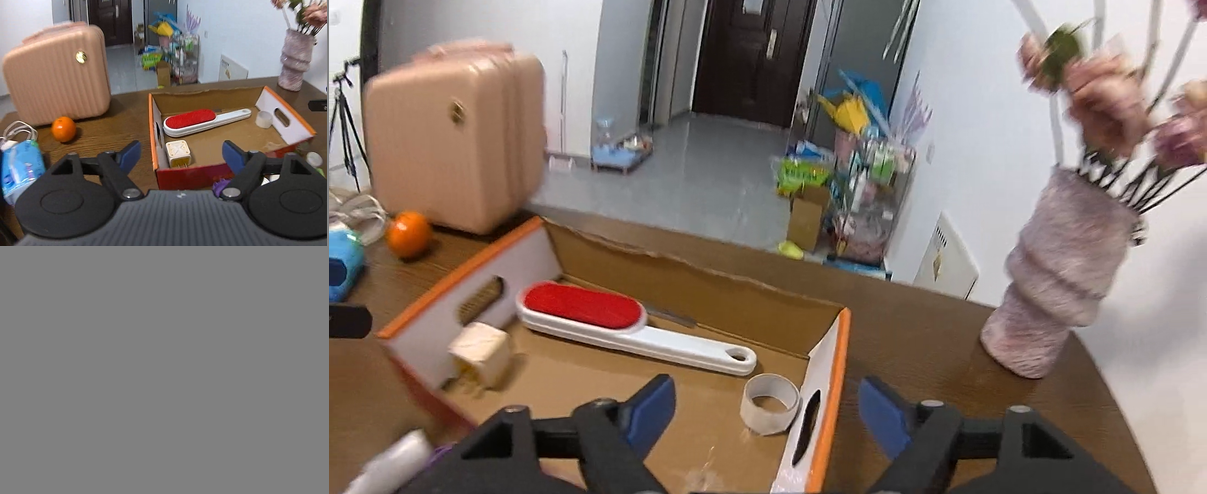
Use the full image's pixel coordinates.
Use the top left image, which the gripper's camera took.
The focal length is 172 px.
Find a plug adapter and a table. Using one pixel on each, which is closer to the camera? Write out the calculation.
Plug adapter: at (178, 152), depth ≈ 29.2 cm
Table: at (110, 131), depth ≈ 37.9 cm
Compare the depths: 29.2 < 37.9
Closer: plug adapter
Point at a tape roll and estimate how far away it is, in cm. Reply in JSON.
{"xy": [264, 119], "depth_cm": 38.9}
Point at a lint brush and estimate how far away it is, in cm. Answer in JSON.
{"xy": [201, 122], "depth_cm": 37.4}
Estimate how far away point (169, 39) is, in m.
2.312
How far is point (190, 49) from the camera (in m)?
1.883
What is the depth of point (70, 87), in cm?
34.2
